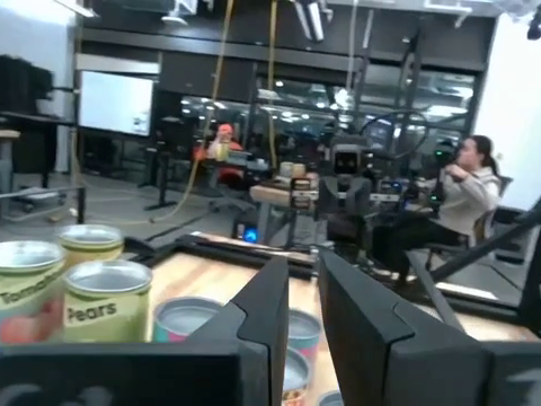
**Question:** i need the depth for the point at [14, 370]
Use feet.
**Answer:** 0.1 feet

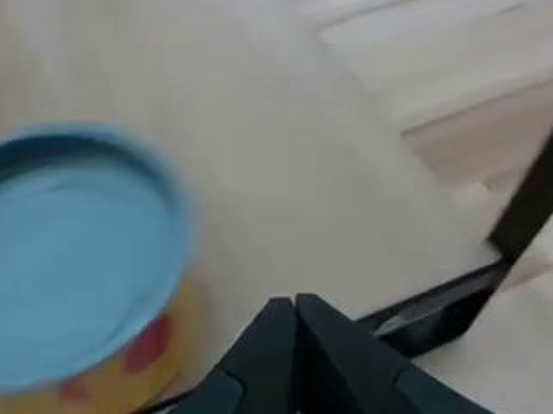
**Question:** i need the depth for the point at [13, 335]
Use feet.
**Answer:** 0.3 feet

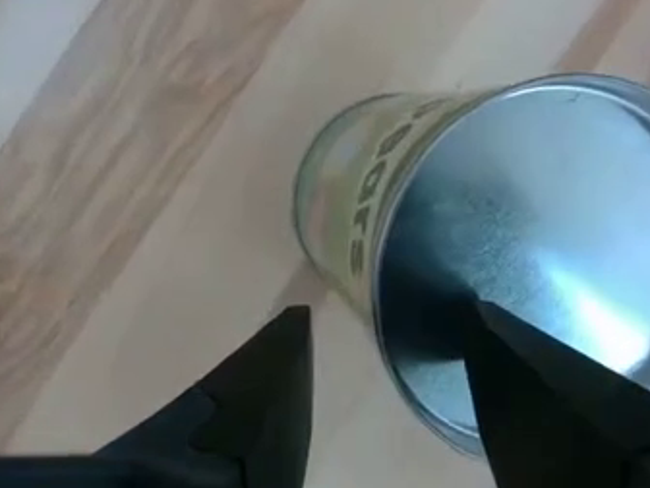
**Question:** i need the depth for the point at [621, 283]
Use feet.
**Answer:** 0.4 feet

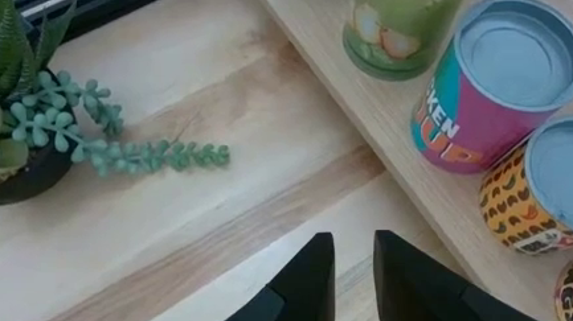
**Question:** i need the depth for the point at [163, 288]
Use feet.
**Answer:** 0.9 feet

